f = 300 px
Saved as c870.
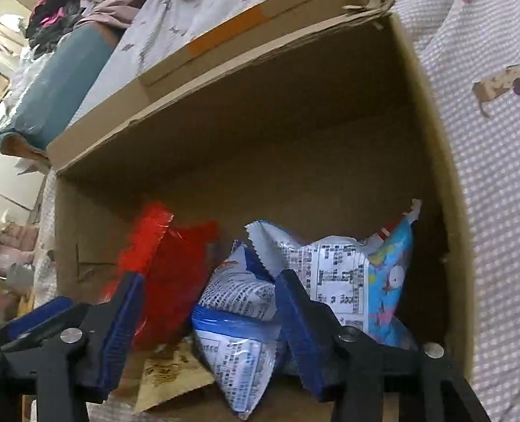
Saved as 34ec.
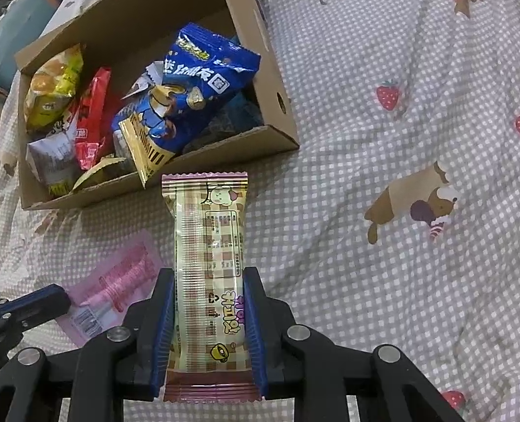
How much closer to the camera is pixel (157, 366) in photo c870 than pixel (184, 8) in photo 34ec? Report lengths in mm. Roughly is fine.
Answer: 86 mm
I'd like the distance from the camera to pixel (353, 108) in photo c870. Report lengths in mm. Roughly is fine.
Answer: approx. 185 mm
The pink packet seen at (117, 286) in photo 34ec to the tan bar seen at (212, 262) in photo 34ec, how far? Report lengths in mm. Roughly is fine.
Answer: approx. 205 mm
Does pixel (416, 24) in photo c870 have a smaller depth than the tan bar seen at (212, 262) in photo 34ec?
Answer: no
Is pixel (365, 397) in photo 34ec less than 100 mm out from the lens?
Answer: yes
